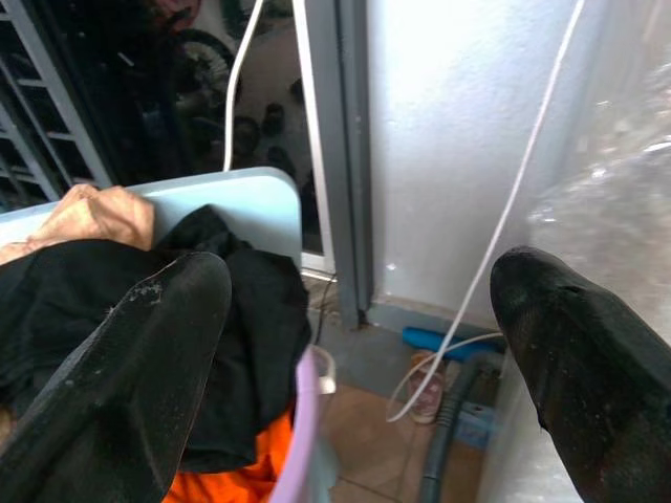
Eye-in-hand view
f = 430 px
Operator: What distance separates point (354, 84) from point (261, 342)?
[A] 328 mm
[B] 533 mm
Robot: [B]
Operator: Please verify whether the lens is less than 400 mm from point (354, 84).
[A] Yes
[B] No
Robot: [B]
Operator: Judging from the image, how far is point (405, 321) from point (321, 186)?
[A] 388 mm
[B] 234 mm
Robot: [A]
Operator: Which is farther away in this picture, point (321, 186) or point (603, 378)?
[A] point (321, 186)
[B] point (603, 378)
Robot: [A]
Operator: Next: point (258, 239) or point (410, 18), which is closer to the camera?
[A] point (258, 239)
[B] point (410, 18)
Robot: [A]
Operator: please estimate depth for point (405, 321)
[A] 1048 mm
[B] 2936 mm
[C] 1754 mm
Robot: [A]
